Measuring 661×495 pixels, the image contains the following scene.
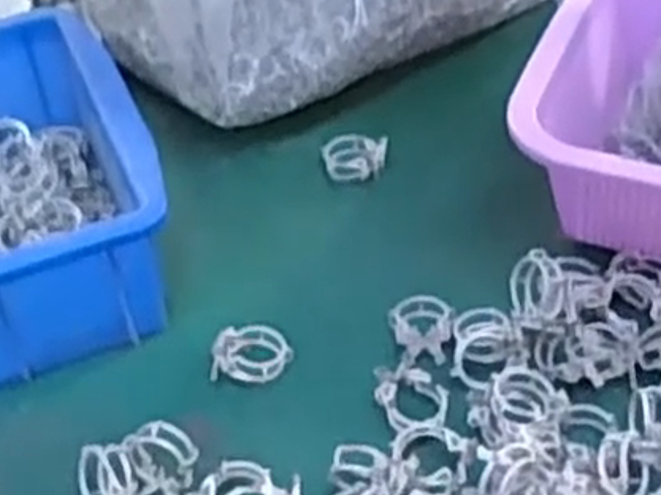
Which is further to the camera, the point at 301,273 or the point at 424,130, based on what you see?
the point at 424,130

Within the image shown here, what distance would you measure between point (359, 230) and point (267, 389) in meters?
0.101

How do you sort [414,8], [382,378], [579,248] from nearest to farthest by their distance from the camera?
1. [382,378]
2. [579,248]
3. [414,8]

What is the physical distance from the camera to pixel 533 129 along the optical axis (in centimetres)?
45.3

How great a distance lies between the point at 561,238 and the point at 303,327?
12.6cm

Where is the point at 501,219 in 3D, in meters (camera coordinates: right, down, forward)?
(0.079, -0.013, 0.509)

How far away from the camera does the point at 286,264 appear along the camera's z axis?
1.666 feet

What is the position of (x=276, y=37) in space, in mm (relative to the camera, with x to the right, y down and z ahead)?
(-27, -105, 553)

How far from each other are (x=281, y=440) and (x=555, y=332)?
118 millimetres

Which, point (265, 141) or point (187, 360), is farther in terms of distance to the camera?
point (265, 141)

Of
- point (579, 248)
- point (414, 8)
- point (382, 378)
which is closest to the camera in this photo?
point (382, 378)

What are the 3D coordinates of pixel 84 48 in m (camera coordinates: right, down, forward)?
(-0.115, -0.093, 0.517)

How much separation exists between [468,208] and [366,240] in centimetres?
5.0

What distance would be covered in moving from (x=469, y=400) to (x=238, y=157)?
0.203 meters

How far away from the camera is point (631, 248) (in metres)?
0.481

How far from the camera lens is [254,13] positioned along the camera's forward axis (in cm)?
56.0

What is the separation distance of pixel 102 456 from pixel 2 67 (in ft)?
0.753

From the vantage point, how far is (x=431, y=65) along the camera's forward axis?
0.611 m

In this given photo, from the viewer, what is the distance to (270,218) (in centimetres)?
53.4

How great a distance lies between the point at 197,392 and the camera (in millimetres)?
454

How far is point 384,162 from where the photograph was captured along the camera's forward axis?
0.545 metres

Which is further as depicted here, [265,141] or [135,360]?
[265,141]

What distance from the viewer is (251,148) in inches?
22.57
